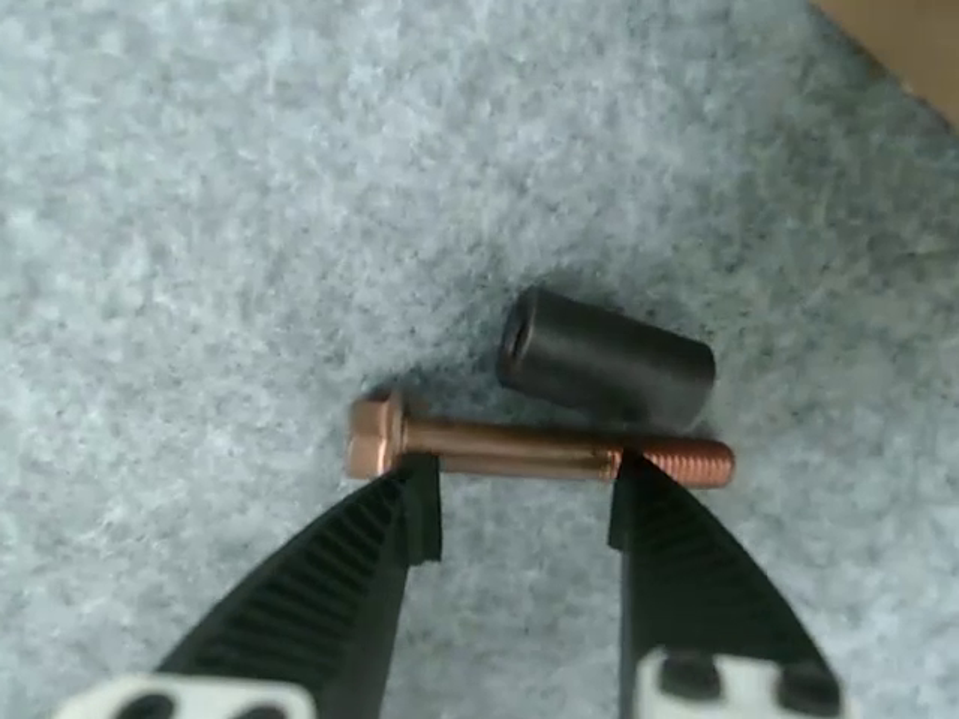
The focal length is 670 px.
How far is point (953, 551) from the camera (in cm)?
15.2
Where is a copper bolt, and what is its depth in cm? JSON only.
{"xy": [384, 433], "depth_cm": 11.7}
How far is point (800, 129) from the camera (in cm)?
11.4
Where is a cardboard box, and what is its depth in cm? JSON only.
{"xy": [910, 33], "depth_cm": 9.2}
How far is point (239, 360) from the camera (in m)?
0.126
